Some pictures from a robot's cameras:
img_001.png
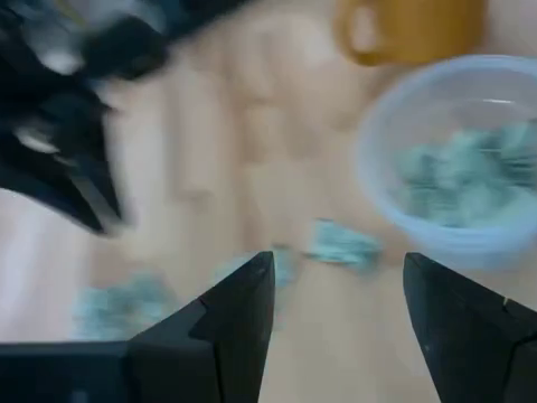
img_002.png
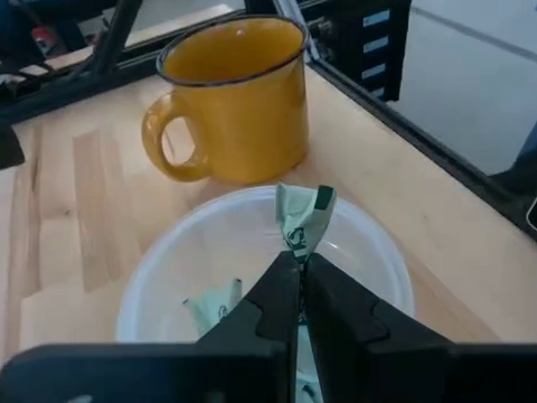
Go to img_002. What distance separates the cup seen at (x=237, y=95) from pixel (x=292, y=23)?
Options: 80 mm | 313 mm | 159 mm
80 mm
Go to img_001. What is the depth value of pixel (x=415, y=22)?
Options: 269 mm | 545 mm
269 mm
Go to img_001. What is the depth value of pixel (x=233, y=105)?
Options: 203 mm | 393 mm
393 mm
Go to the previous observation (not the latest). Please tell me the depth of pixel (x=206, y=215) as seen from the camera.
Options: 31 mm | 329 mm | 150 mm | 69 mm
329 mm
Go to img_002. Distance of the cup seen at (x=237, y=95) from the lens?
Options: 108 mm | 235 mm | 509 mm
235 mm
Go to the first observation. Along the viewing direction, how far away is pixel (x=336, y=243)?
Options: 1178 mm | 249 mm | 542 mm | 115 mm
249 mm
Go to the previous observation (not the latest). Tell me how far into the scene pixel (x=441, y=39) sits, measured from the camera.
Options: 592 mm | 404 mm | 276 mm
276 mm
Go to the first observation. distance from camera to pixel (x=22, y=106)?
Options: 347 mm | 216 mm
216 mm
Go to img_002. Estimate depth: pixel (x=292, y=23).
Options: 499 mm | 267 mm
267 mm
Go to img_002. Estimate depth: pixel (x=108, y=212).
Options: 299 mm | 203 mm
299 mm
